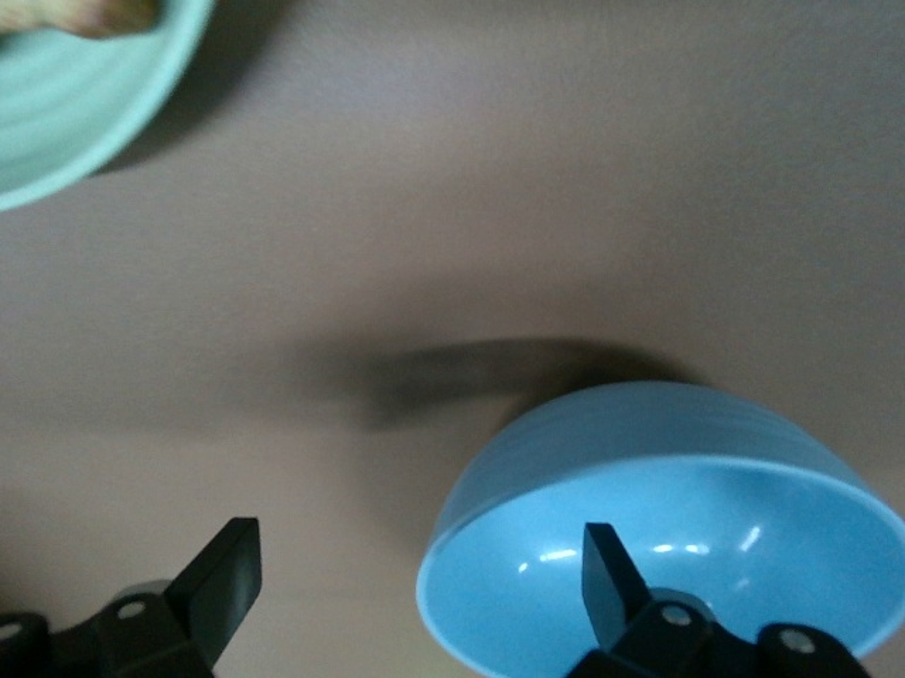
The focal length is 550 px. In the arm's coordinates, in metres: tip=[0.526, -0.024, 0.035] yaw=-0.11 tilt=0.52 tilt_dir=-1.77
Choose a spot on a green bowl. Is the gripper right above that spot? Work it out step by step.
Green bowl: at (79, 98)
Going straight down, the gripper lands at: (422, 552)
Offset right in the picture ~ -0.072 m
Offset up in the picture ~ 0.122 m
Picture right, in the arm's axes = (cos(yaw), sin(yaw)) = (cos(-0.11), sin(-0.11)) = (0.994, -0.110)
Picture up, in the arm's axes = (-sin(yaw), cos(yaw)) = (0.110, 0.994)
Move = offset right * picture right + offset up * picture up = -0.072 * (0.994, -0.110) + 0.122 * (0.110, 0.994) = (-0.058, 0.129) m
Target = tip + move = (0.526, -0.024) + (-0.058, 0.129) = (0.468, 0.105) m
Length of the move = sqrt((-0.058)**2 + 0.129**2) = 0.141 m
Lined up (within 0.02 m)? 0.141 >= 0.02, so no
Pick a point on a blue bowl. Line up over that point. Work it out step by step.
Blue bowl: at (733, 512)
Going straight down, the gripper lands at: (422, 552)
Offset right in the picture ~ 0.106 m
Offset up in the picture ~ -0.015 m (measured parallel to the ground, though from here the point appears above the landing spot)
Picture right, in the arm's axes = (cos(yaw), sin(yaw)) = (cos(-0.11), sin(-0.11)) = (0.994, -0.110)
Picture up, in the arm's axes = (-sin(yaw), cos(yaw)) = (0.110, 0.994)
Move = offset right * picture right + offset up * picture up = 0.106 * (0.994, -0.110) + (-0.015) * (0.110, 0.994) = (0.104, -0.027) m
Target = tip + move = (0.526, -0.024) + (0.104, -0.027) = (0.630, -0.051) m
Length of the move = sqrt(0.104**2 + (-0.027)**2) = 0.107 m
Lined up before moving (within 0.02 m)? 0.107 >= 0.02, so no
